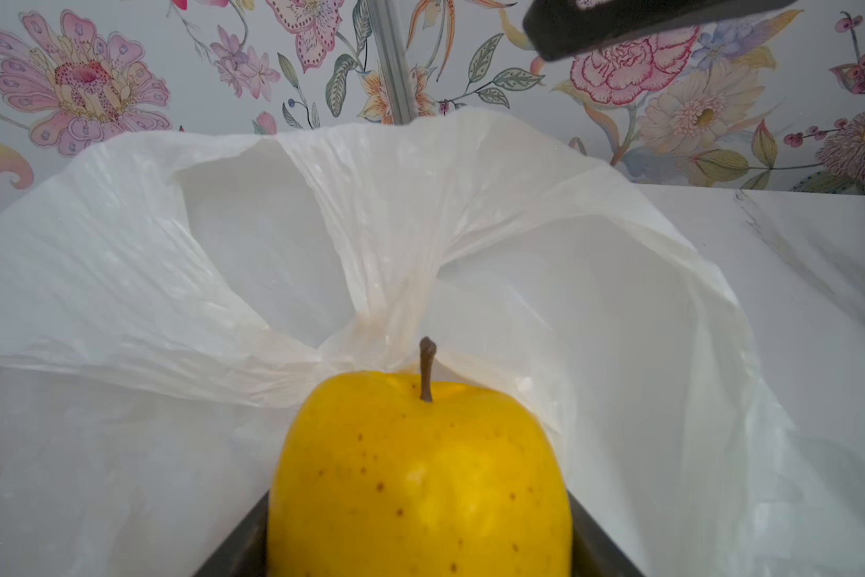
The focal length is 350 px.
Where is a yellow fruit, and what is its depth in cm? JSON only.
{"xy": [420, 531], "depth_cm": 6.0}
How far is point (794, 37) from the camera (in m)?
0.420
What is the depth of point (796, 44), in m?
0.422
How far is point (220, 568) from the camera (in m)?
0.062
